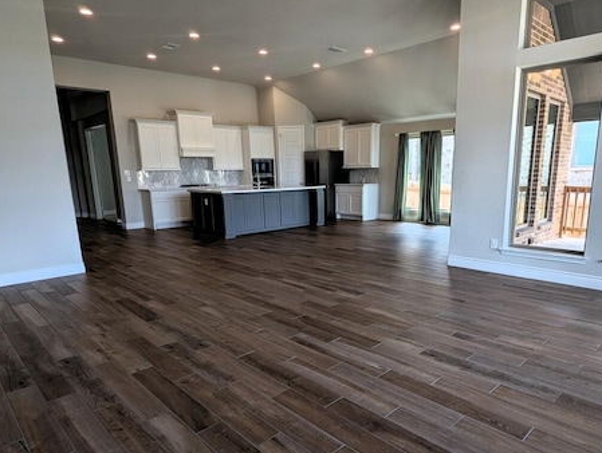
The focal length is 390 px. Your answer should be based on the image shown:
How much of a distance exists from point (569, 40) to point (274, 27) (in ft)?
13.2

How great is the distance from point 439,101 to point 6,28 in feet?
23.3

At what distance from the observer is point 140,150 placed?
28.1ft

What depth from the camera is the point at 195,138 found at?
9078 millimetres

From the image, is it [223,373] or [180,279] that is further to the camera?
[180,279]

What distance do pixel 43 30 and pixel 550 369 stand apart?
18.6 feet

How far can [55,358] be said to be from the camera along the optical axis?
2.67m

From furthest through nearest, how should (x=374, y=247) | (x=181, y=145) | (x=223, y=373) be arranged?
(x=181, y=145), (x=374, y=247), (x=223, y=373)

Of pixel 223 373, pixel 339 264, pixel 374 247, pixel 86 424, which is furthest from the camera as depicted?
pixel 374 247

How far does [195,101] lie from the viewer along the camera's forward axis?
31.1ft

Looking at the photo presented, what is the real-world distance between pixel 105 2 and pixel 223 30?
161 centimetres

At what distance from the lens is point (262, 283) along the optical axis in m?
4.33

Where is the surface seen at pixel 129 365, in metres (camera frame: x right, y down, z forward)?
(-1.09, 0.90, 2.52)

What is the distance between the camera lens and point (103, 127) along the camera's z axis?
9890 millimetres

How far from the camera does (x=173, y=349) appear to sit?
273cm

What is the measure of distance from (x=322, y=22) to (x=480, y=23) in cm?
246

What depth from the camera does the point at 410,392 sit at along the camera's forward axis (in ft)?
6.75

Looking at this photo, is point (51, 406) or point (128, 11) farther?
point (128, 11)

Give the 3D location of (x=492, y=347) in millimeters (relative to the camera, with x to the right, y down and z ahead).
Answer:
(1325, 837, 2540)

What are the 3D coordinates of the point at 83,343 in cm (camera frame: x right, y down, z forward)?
(-155, 86, 288)

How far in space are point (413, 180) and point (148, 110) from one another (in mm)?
6254

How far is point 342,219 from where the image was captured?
10.3 meters

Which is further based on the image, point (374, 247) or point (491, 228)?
point (374, 247)
